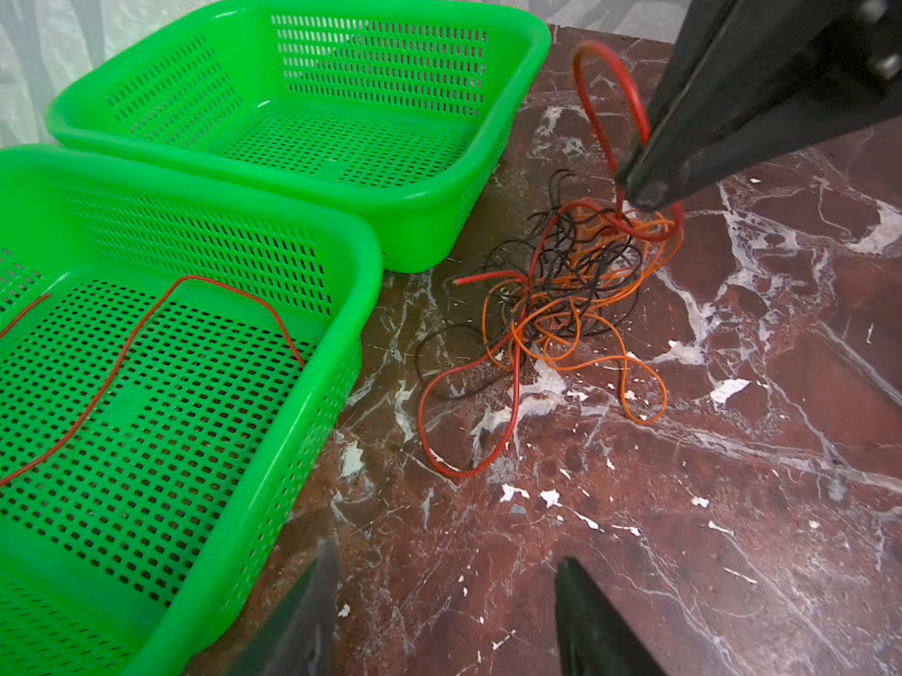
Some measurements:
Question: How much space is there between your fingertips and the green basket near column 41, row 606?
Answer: The straight-line distance between the gripper tips and the green basket near column 41, row 606 is 263 mm.

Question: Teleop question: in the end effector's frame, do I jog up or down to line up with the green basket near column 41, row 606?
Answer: In the gripper's frame, pointing straight at the green basket near column 41, row 606 requires the gripper to move down.

